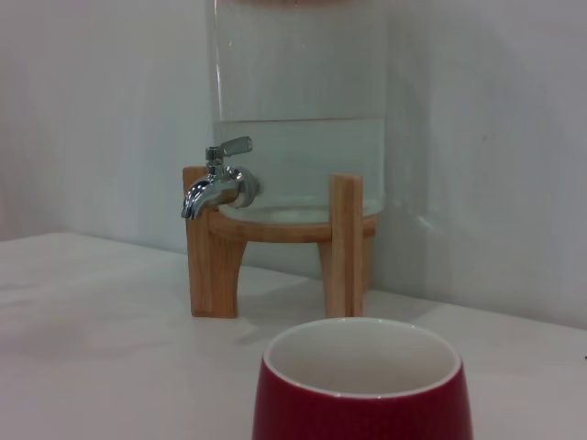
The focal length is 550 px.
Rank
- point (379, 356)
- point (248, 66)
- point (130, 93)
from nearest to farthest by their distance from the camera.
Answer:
point (379, 356) < point (248, 66) < point (130, 93)

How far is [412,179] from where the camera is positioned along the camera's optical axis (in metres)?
0.562

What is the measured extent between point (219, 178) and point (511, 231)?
0.273 metres

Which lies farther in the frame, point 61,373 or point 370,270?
point 370,270

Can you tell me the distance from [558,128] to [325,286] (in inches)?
9.40

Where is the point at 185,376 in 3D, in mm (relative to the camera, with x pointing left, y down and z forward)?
(87, 117, 424)

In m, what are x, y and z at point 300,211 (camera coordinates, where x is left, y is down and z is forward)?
(0.000, -0.009, 0.447)

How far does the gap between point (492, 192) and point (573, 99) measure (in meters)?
0.103

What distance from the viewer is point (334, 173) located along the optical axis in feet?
1.367

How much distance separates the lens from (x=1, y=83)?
101.5 cm

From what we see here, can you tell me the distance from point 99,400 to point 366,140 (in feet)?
0.921

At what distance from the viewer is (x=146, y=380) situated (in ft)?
1.373

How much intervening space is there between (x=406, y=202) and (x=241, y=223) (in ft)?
0.661

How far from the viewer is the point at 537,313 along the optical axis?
0.515m

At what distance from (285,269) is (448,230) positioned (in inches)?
9.03

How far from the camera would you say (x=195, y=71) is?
71.3cm

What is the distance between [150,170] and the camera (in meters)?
0.810

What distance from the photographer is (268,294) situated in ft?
2.030

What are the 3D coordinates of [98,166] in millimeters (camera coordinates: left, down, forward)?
(318, -90, 883)

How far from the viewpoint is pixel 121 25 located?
0.782 meters

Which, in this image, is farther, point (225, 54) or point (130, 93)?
point (130, 93)

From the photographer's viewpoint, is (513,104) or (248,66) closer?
(248,66)

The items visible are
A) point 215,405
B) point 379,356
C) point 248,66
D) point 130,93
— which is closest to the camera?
point 379,356
